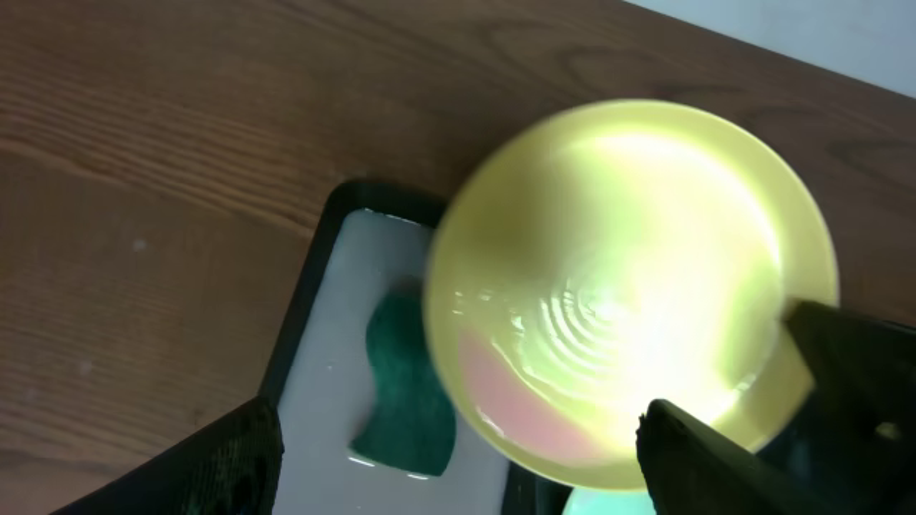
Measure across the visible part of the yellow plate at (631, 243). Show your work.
Physical size ≈ 18.8 cm
Edge pixels: (434, 359), (824, 224)
Size in the image = sqrt((824 - 434)^2 + (359 - 224)^2) = 413 px
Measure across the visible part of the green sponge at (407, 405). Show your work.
Physical size ≈ 10.2 cm
Edge pixels: (399, 468), (420, 314)
Size in the image = sqrt((420 - 399)^2 + (468 - 314)^2) = 155 px
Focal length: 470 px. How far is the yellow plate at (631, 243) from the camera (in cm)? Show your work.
Distance = focal length * physical size / size in the image = 470 * 18.8 / 413 = 21.4 cm
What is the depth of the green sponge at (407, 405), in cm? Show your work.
Distance = focal length * physical size / size in the image = 470 * 10.2 / 155 = 30.9 cm
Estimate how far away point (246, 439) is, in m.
0.081
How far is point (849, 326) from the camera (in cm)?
19.6
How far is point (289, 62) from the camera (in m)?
0.410
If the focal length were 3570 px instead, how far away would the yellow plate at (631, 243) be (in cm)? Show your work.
Distance = focal length * physical size / size in the image = 3570 * 18.8 / 413 = 162.5 cm
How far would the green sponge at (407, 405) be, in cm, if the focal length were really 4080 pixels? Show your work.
Distance = focal length * physical size / size in the image = 4080 * 10.2 / 155 = 268.5 cm
